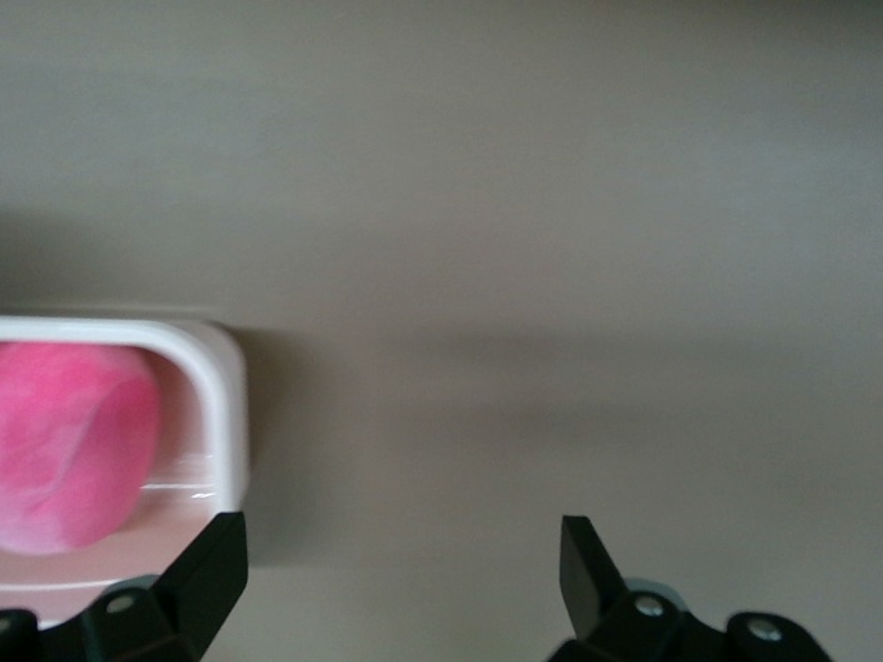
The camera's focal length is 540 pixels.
Straight-line range from the fingertips to the toy seen at (x=76, y=442): 377 mm.
